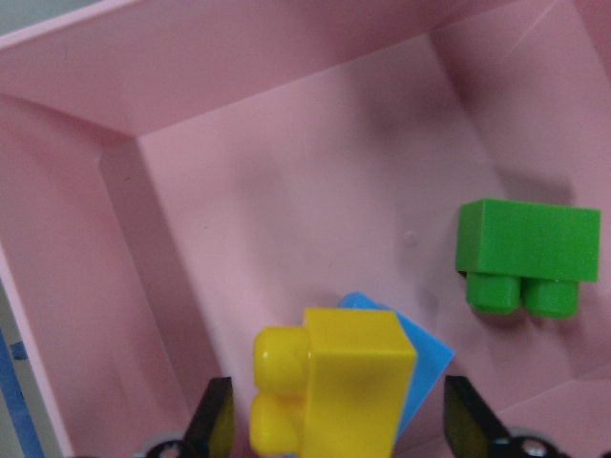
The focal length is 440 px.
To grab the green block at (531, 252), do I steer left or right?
Right
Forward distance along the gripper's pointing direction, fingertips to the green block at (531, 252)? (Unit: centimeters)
7.1 centimeters
